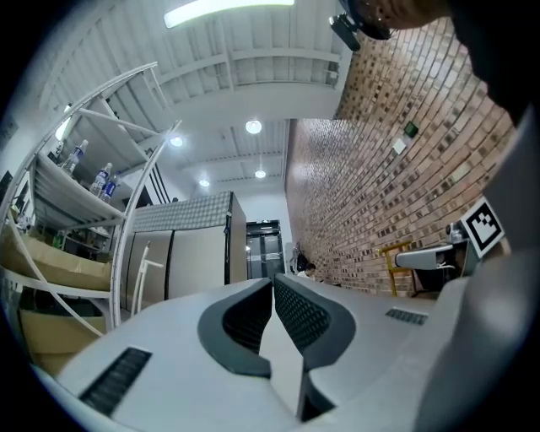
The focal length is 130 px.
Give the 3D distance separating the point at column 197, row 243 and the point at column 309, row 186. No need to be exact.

Roughly 7 feet.

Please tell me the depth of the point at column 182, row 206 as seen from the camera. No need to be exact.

6 feet.

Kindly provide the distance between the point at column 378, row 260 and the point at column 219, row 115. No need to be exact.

Straight line: 8 feet.

